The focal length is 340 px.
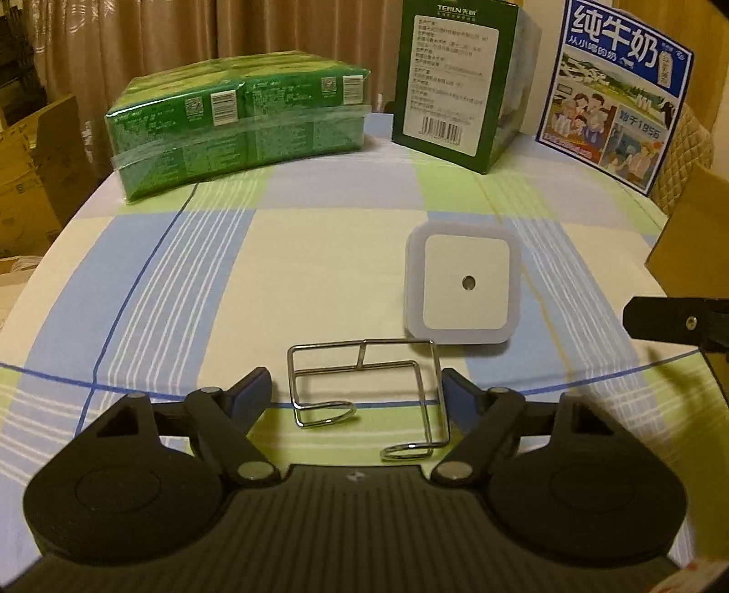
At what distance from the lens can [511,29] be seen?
228mm

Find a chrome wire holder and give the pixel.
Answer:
[356, 366]

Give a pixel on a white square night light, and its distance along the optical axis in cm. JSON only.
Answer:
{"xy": [465, 283], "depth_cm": 17.2}

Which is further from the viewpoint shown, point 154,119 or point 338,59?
point 338,59

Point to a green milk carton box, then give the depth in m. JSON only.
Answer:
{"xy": [456, 82], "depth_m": 0.299}

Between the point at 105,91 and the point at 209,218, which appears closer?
the point at 209,218

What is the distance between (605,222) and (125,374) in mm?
465

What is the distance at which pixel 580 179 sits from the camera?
1.270 feet

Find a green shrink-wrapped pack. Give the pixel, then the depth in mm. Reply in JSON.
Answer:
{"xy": [237, 132], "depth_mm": 282}

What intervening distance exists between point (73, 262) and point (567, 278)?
414 millimetres

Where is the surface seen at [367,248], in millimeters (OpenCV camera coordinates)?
(9, -30, 245)

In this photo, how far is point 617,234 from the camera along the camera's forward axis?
0.973ft

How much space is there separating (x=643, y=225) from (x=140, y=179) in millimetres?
587

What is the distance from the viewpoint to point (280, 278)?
0.717 ft

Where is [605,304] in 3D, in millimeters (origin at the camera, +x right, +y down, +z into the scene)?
(200, 12, 218)

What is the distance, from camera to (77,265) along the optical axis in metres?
0.214

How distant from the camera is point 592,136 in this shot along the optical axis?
1.331 feet

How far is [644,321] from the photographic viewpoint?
0.105 meters

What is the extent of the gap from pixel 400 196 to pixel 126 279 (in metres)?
0.240

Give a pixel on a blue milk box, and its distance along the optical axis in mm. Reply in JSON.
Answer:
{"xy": [615, 91], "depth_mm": 335}

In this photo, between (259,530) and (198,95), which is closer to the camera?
(259,530)

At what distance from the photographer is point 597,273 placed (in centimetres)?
24.5
